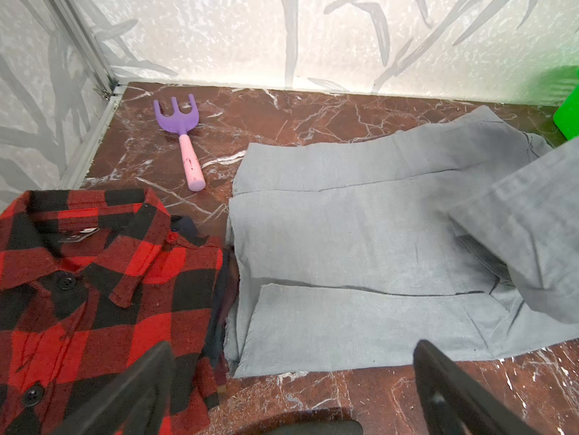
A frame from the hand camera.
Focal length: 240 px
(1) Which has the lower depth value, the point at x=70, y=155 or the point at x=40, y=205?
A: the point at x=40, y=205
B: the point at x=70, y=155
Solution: A
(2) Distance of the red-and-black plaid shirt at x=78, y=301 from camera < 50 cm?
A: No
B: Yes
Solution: B
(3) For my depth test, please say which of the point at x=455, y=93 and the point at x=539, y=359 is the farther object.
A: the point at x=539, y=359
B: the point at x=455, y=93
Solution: B
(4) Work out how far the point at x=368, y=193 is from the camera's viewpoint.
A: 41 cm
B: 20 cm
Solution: A
